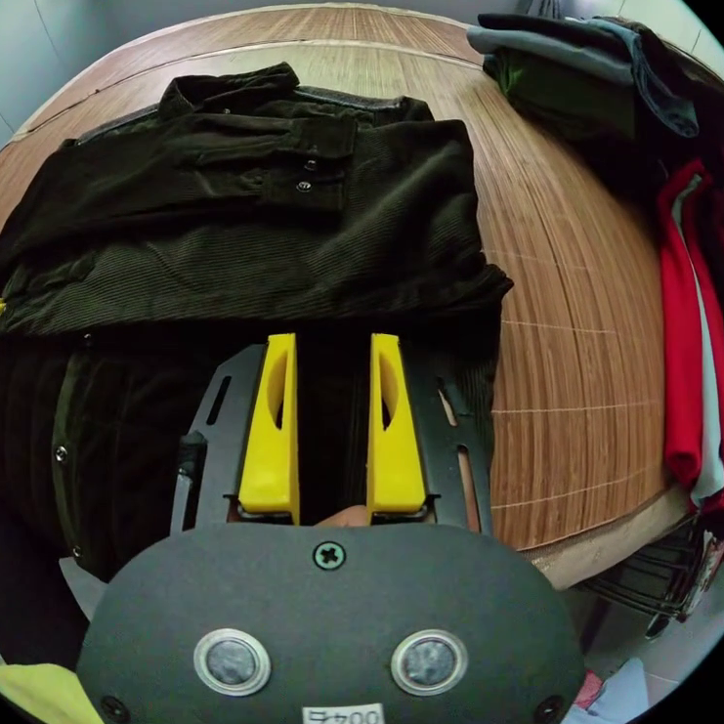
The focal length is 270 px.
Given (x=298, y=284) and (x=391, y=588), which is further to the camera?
(x=298, y=284)

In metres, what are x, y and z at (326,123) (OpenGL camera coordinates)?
(-0.031, 0.250, -0.217)

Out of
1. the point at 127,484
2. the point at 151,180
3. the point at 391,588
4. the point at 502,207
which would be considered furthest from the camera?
the point at 502,207

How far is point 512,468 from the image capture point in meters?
0.18

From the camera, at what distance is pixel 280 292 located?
17.4cm

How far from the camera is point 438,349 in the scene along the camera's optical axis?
0.612ft

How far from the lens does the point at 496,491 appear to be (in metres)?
0.18

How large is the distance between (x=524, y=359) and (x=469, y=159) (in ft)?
0.67

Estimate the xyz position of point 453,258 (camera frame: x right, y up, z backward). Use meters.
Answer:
(0.069, 0.075, -0.186)

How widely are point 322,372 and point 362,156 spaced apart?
212mm

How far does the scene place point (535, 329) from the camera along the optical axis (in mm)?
217

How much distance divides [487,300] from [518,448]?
116 millimetres

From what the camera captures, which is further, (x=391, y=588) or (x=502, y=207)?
(x=502, y=207)

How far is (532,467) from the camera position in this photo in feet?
0.61

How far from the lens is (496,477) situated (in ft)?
0.60

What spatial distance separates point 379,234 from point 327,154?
0.354 ft

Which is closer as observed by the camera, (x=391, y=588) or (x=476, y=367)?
(x=391, y=588)

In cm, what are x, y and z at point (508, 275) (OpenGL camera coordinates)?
(13.9, 7.9, -22.9)

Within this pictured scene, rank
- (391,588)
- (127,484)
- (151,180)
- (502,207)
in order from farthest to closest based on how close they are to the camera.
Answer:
1. (502,207)
2. (151,180)
3. (127,484)
4. (391,588)

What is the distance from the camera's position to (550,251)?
0.24 m

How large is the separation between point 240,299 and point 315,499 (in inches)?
5.52

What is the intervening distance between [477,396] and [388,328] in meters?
0.08

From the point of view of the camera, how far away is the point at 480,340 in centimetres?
19.1
